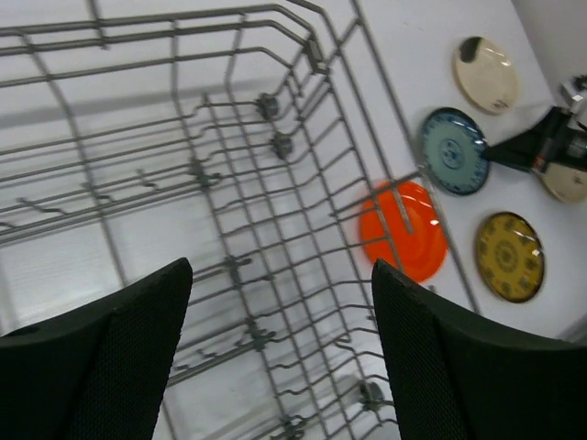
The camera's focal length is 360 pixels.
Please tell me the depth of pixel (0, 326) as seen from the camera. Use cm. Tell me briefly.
Estimated at 33.4 centimeters.

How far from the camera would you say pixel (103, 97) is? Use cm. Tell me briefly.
Close to 40.9 centimeters.

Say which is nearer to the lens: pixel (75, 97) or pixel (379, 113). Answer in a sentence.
Pixel (75, 97) is in front.

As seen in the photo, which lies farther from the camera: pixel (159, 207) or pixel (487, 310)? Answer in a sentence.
That would be pixel (487, 310).

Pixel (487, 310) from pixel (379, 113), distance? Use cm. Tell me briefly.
35.3 centimeters

